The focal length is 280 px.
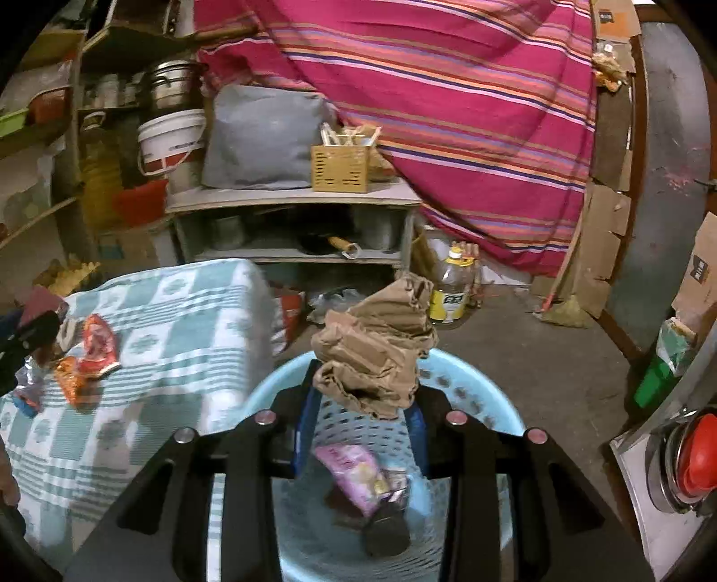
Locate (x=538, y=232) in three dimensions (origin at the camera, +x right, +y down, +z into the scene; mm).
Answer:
(849, -294, 1090)

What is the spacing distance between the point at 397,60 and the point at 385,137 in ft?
1.076

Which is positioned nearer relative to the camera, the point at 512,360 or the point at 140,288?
the point at 140,288

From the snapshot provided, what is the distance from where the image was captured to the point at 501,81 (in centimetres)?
74.7

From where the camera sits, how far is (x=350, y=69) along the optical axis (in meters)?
0.747

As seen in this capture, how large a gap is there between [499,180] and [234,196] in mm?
996

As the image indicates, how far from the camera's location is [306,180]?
74.6 centimetres

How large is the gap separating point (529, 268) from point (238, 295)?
1362 millimetres

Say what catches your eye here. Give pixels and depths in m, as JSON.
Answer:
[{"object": "striped pink cloth", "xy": [448, 112], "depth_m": 0.832}, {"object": "wicker box", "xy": [341, 170], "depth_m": 0.681}, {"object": "oil bottle", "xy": [453, 291], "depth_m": 1.010}, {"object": "crumpled brown paper wad", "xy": [377, 349], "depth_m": 0.098}, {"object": "white bucket", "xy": [170, 139], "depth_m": 0.708}, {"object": "pink wrapper", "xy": [354, 475], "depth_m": 0.303}]

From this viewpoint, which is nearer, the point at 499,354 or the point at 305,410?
the point at 305,410

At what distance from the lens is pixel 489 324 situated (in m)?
1.116

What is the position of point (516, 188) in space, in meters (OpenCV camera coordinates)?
(0.669, -0.449, 0.980)

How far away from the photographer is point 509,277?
1314mm

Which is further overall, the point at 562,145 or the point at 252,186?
the point at 562,145

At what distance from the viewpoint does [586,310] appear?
1.129 meters

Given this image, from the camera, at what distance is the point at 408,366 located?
0.317 feet

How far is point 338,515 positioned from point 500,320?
1.101 meters

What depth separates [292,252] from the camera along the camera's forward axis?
848 mm
